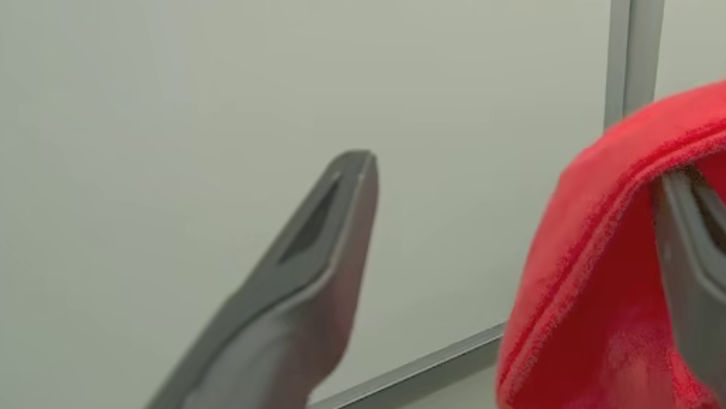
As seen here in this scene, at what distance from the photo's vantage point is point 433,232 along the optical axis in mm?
715

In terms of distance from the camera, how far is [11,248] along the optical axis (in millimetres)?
562

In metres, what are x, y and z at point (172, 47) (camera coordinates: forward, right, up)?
(0.539, -0.140, 0.120)

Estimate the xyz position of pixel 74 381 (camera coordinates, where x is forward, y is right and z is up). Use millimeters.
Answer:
(629, -234, -144)

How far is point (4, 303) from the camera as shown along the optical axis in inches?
22.76

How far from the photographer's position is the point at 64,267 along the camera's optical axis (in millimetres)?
583

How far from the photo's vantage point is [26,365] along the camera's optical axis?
60.7 cm

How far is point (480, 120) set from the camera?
679 mm

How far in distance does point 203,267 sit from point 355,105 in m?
0.191

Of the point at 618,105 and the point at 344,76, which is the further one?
the point at 618,105

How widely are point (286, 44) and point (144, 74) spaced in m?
0.109

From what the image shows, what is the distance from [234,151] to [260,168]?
0.089ft

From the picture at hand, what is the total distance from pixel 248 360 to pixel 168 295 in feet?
1.894

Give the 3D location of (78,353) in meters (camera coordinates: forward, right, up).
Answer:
(0.620, -0.228, -0.119)

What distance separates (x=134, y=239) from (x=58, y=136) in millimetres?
104

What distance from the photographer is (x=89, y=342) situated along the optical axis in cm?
61.9

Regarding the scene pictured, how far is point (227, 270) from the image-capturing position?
0.639 meters

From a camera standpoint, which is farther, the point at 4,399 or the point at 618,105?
the point at 618,105

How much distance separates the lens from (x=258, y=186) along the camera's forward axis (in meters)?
0.617

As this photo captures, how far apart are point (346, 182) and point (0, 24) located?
47.4 cm
